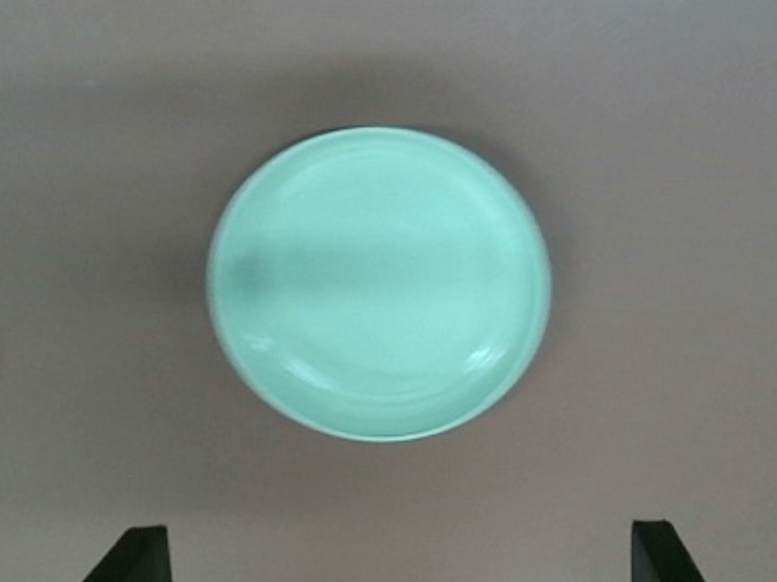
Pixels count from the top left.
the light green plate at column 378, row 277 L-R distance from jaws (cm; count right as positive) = -3.2
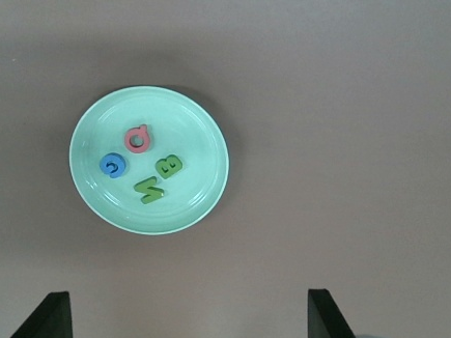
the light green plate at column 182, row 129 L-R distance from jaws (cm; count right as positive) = -2.7
